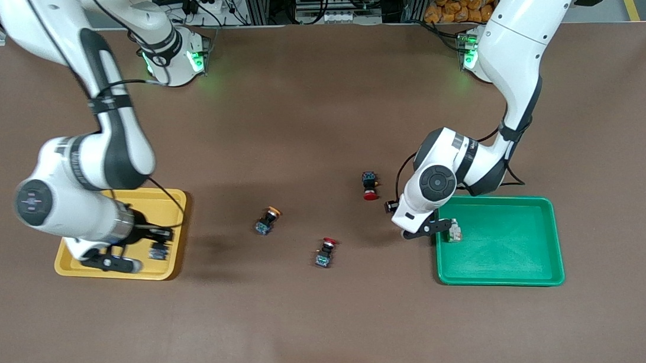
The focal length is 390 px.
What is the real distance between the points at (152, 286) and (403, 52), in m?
1.071
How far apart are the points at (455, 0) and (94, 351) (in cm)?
227.8
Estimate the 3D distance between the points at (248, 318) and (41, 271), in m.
0.600
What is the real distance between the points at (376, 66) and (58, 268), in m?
1.122
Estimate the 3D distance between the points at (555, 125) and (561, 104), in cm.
8.5
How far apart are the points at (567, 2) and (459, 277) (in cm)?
67.5
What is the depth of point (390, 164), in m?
1.169
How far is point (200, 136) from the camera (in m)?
1.216
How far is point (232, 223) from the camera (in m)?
1.113
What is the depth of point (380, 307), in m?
1.026
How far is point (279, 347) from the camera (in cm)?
99.4
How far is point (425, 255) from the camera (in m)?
1.071
